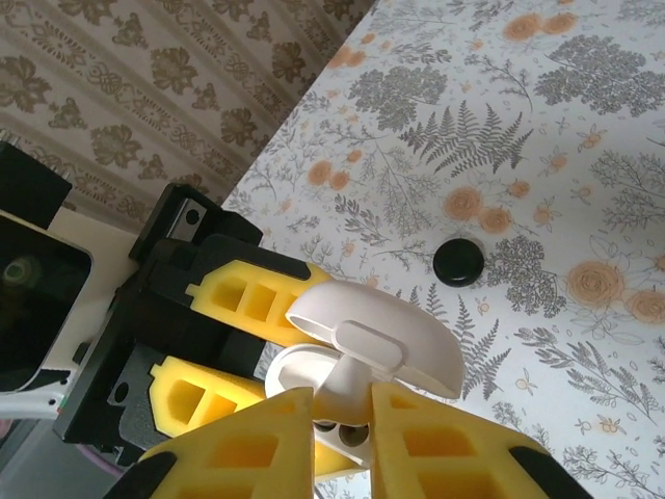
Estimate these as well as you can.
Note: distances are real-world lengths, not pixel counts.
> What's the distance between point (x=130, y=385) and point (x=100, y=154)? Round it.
58 cm
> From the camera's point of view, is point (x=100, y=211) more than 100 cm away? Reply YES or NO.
NO
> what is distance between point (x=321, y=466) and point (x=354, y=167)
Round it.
47 cm
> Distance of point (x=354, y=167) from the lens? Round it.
54 cm
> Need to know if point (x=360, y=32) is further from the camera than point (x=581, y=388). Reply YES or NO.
YES
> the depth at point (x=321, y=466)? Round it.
10 cm
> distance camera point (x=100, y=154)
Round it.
59 cm
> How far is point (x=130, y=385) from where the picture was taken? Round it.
12 cm
